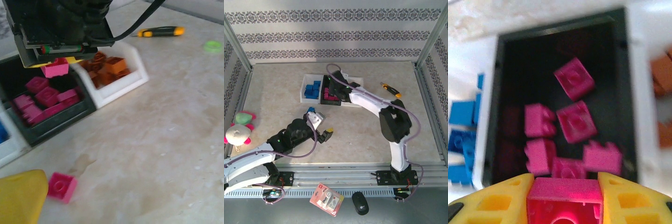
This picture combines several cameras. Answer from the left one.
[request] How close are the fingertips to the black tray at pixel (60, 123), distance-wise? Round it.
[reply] 24 centimeters
